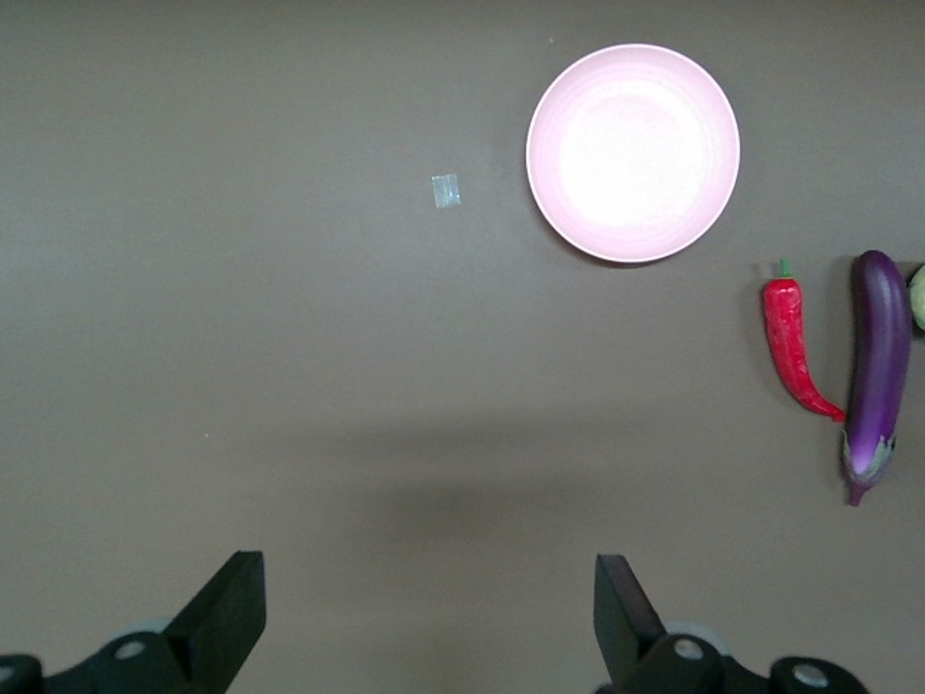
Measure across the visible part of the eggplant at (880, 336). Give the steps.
True size ≈ 22.2 cm
Opposite edges: (873, 484), (884, 253)
Size in the image = √((884 − 873)² + (484 − 253)²) = 231 px
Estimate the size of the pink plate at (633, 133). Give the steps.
True size ≈ 19.5 cm
Opposite edges: (633, 45), (633, 260)
Size in the image = 260 − 45 = 215 px
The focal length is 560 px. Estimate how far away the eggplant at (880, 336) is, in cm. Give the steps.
Distance = focal length × true size ÷ size in the image = 560 × 22.2 ÷ 231 = 53.8 cm
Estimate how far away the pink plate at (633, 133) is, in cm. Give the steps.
Distance = focal length × true size ÷ size in the image = 560 × 19.5 ÷ 215 = 50.8 cm
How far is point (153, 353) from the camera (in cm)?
56.7
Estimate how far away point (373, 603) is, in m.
0.586
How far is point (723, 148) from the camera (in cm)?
51.9
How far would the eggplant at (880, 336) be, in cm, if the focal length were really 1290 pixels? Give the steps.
Distance = focal length × true size ÷ size in the image = 1290 × 22.2 ÷ 231 = 124.0 cm
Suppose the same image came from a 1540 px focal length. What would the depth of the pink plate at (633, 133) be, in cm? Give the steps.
Distance = focal length × true size ÷ size in the image = 1540 × 19.5 ÷ 215 = 139.7 cm
